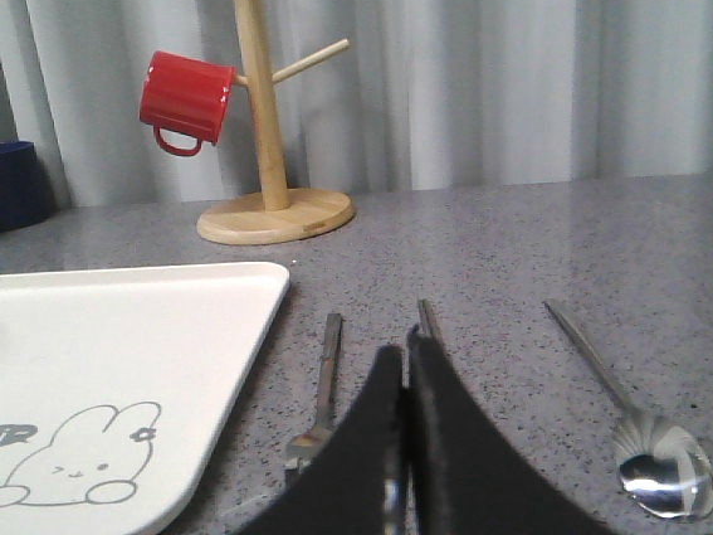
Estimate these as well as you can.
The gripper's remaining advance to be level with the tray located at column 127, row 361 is 20.9 centimetres.
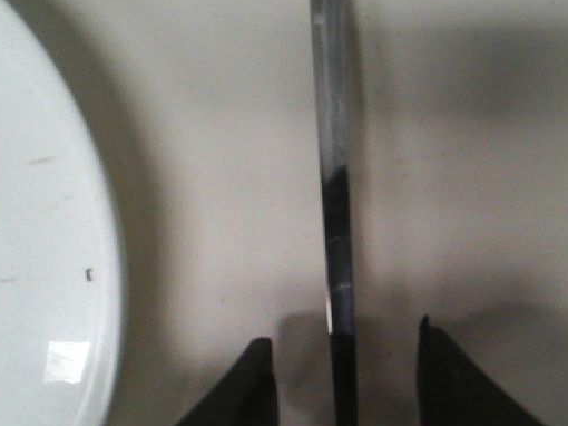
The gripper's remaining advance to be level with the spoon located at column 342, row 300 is 1.7 centimetres.
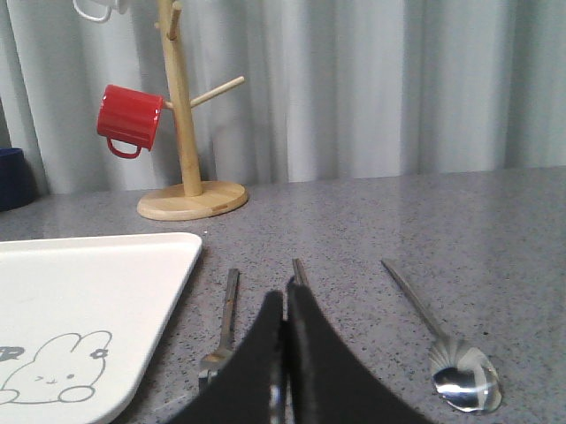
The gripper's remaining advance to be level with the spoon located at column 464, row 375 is 9.8 centimetres.
